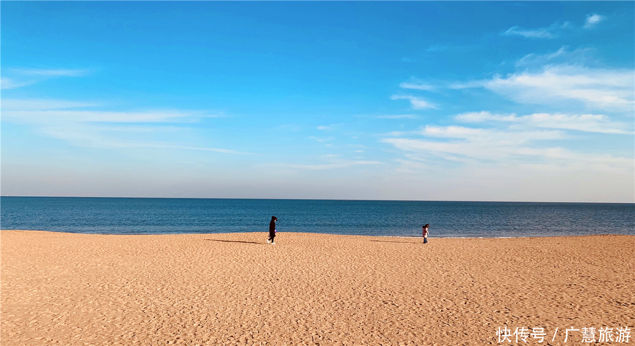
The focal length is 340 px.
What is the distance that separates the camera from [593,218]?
7888cm

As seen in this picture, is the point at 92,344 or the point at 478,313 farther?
the point at 478,313

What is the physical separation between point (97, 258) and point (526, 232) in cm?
4598

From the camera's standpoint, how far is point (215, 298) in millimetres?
10961

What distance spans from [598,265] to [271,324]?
1652cm

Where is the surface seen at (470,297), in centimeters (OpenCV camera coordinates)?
(501, 406, 1120)

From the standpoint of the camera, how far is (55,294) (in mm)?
11188

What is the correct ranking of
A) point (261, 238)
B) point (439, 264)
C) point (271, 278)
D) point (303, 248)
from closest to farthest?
point (271, 278)
point (439, 264)
point (303, 248)
point (261, 238)

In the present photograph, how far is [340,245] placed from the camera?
23.0m

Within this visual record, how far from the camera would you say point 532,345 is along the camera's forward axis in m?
7.80

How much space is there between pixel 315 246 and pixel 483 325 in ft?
46.8

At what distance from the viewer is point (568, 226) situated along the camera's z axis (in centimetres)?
5294

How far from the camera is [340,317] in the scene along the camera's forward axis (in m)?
9.30

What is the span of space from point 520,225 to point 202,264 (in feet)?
177

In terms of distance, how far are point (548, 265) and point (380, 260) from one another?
7.97 m

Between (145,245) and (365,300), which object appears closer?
(365,300)

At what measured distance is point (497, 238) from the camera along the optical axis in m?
27.8

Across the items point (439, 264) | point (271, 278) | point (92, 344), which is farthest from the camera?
point (439, 264)

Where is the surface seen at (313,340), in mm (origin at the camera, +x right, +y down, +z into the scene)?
(-85, 3887, 7934)

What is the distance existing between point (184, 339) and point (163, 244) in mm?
16389

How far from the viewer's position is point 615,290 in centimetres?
1209

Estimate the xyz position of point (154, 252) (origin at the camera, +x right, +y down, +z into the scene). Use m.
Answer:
(-9.29, 4.53, 19.45)
